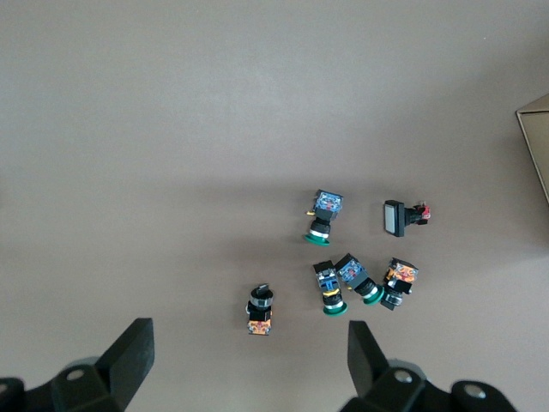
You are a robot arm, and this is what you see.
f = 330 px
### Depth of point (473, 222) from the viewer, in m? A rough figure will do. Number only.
0.51

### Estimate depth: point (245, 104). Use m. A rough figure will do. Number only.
0.47

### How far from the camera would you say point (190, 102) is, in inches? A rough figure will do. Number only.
18

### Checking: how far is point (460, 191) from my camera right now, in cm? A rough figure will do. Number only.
50

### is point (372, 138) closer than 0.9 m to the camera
Yes

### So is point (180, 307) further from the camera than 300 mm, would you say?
Yes

